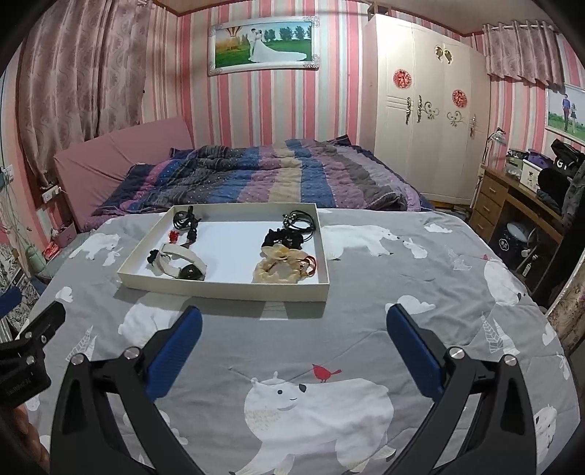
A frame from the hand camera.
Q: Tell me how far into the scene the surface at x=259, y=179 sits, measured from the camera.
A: Approximately 53.9 in.
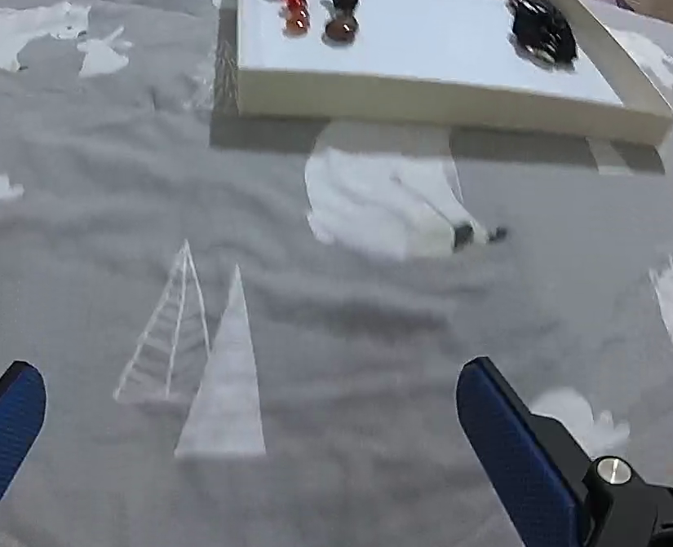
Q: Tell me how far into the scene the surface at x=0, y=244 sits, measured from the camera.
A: Approximately 8.1 in.
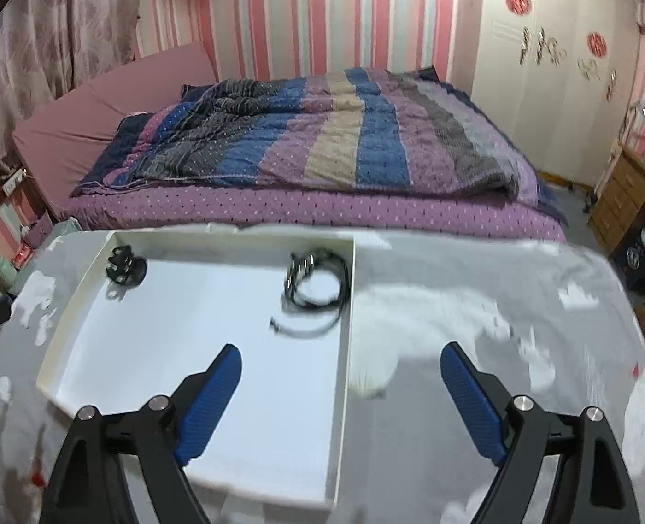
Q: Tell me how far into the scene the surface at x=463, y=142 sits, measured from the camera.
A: Approximately 38.7 in.
